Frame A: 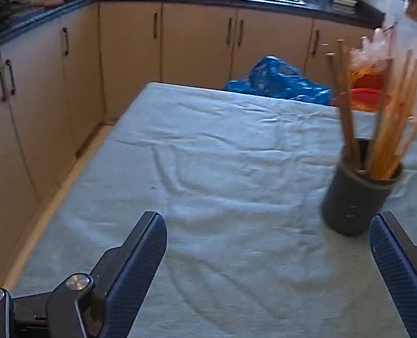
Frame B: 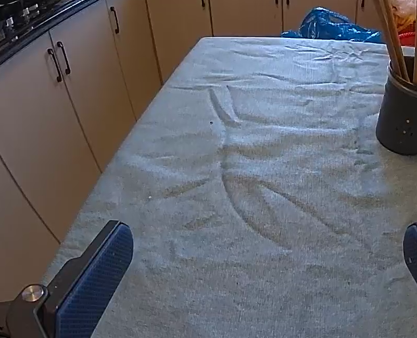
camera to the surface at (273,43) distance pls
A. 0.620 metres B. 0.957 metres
A. 0.620 metres

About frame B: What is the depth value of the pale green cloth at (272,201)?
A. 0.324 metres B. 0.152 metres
A. 0.324 metres

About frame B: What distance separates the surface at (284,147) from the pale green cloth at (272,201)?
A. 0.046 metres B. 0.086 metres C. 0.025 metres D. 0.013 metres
B. 0.086 metres

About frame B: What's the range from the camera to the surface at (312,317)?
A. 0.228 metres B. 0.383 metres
A. 0.228 metres

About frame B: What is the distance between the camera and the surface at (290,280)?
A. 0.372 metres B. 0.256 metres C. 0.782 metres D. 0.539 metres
B. 0.256 metres

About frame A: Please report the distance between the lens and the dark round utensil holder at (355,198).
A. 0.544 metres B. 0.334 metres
B. 0.334 metres

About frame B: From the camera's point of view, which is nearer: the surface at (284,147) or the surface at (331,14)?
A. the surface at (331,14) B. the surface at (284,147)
B. the surface at (284,147)

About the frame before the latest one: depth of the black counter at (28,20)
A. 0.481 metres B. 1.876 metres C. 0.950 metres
C. 0.950 metres

